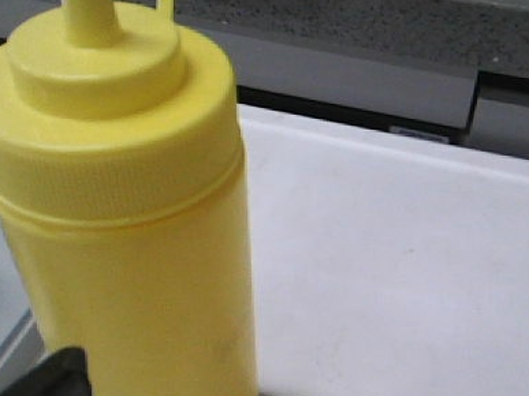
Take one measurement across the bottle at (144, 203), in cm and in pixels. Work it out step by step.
Physical size ≈ 5.6 cm
Edges: (8, 242), (243, 175)
Apparent size = √((243 − 8)² + (242 − 175)²) = 244 px
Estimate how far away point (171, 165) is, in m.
0.14
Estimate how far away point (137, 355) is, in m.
0.17
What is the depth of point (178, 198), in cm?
14.9
